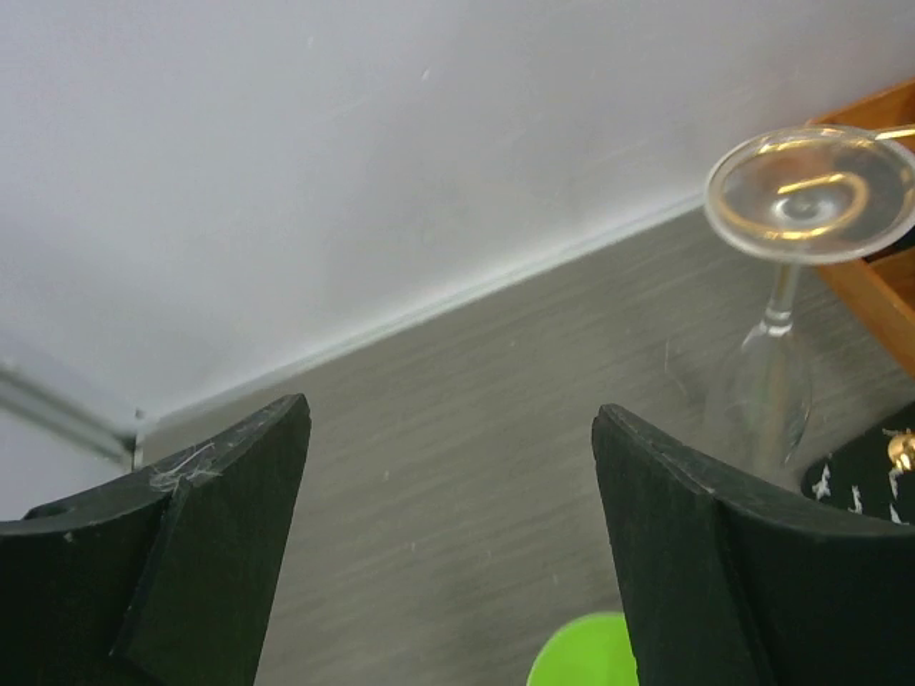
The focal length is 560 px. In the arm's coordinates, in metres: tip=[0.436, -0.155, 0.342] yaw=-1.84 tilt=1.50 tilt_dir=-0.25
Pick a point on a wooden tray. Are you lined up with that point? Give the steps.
Wooden tray: pixel (875, 286)
Spot straight below the gripper: (579, 618)
Error right in the picture ≈ 0.257 m
Error up in the picture ≈ 0.211 m
Picture right, in the arm's axes = (cos(yaw), sin(yaw)) = (cos(-1.84), sin(-1.84)) = (-0.266, -0.964)
Picture up, in the arm's axes = (-sin(yaw), cos(yaw)) = (0.964, -0.266)
Move = error right * picture right + error up * picture up = 0.257 * (-0.266, -0.964) + 0.211 * (0.964, -0.266) = (0.135, -0.304) m
Goal = tip + move = (0.436, -0.155) + (0.135, -0.304) = (0.571, -0.459) m
Distance to move = sqrt(0.135^2 + (-0.304)^2) = 0.333 m
Lined up (within 0.02 m)? 0.333 >= 0.02, so no
